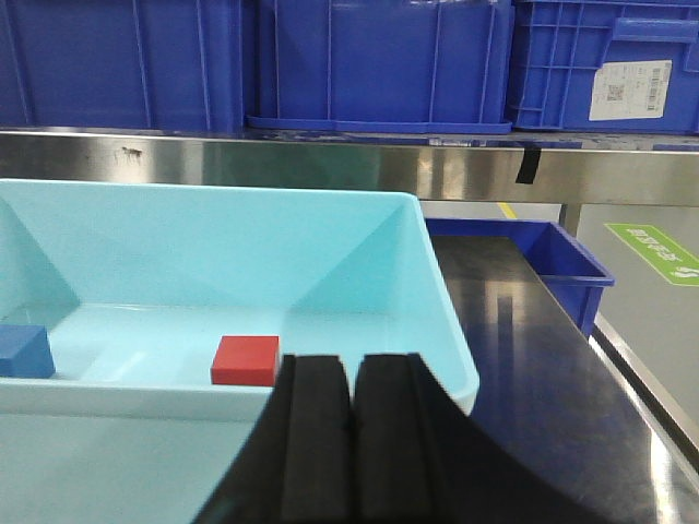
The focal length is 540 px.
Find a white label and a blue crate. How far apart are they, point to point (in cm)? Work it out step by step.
White label: pixel (630, 90), depth ~ 67.6 cm
Blue crate: pixel (557, 66), depth ~ 68.7 cm
Offset across the image ~ 9.3 cm
Depth offset = 68.7 - 67.6 = 1.1 cm
Distance = sqrt(offset across the image**2 + depth offset**2) = sqrt(9.3**2 + 1.1**2) = 9.4 cm
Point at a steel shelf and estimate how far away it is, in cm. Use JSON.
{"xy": [328, 164], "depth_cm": 55.3}
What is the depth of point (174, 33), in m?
0.578
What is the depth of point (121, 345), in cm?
37.3
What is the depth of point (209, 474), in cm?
20.3
